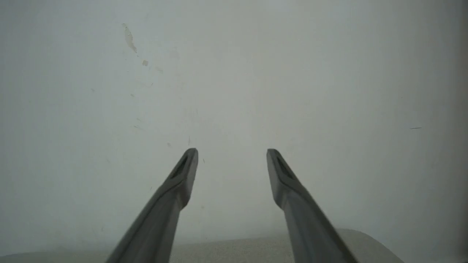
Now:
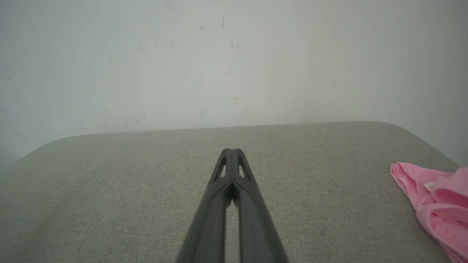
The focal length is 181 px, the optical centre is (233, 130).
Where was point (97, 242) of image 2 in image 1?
out of view
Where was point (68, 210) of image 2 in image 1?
out of view
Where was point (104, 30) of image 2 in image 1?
[68, 144]
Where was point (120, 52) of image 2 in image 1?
[81, 165]
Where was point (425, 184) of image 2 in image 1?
out of view
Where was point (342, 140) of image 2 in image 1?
out of view
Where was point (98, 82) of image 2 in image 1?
[52, 193]
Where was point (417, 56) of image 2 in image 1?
[365, 162]
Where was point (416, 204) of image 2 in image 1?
out of view
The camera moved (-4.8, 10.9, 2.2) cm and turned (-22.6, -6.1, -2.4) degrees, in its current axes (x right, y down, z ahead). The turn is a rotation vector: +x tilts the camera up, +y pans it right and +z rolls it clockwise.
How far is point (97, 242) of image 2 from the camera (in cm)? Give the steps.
Same point in image 1: out of view, so can't triangulate
Estimated depth ≈ 22.5 cm
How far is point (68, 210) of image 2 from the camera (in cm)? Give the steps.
Same point in image 1: out of view, so can't triangulate
Estimated depth ≈ 27.1 cm
